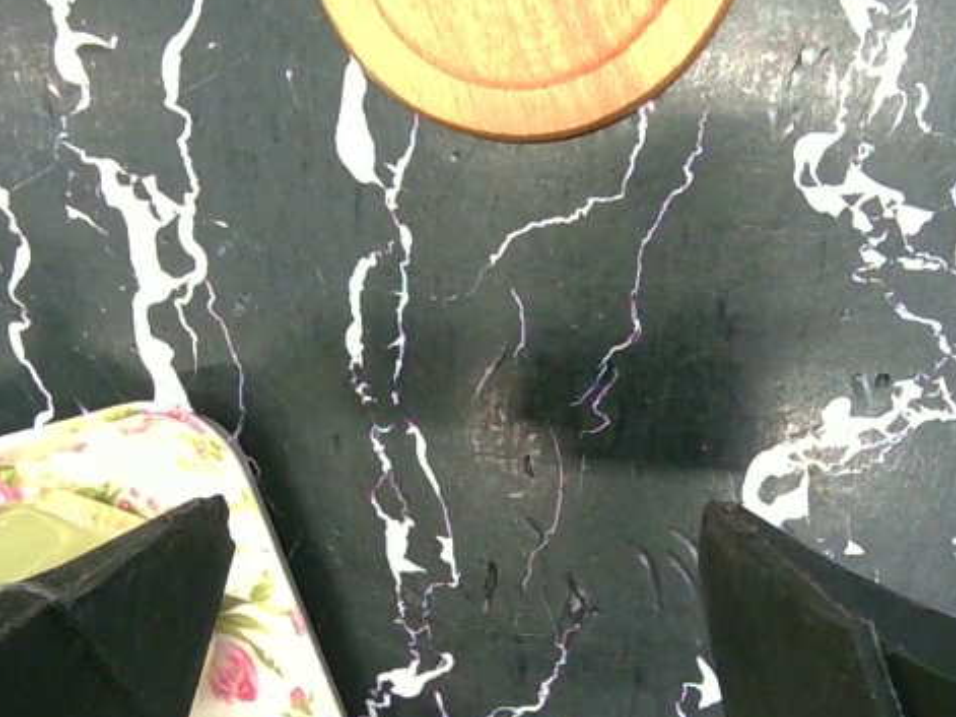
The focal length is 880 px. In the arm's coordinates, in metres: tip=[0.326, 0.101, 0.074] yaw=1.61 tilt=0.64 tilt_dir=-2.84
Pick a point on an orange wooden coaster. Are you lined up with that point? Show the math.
Orange wooden coaster: pixel (522, 21)
Where the gripper would land if lowered vertically: (516, 422)
Error right in the image ≈ 0.003 m
Error up in the image ≈ 0.087 m
Image right, in the arm's axes = (cos(yaw), sin(yaw)) = (cos(1.61), sin(1.61)) = (-0.039, 0.999)
Image up, in the arm's axes = (-sin(yaw), cos(yaw)) = (-0.999, -0.039)
Move = error right × image right + error up × image up = 0.003 × (-0.039, 0.999) + 0.087 × (-0.999, -0.039) = (-0.087, 0.000) m
Target = tip + move = (0.326, 0.101) + (-0.087, 0.000) = (0.239, 0.101) m
Distance to move = √((-0.087)² + 0.000²) = 0.087 m
Lined up (within 0.02 m)? 0.087 ≥ 0.02, so no
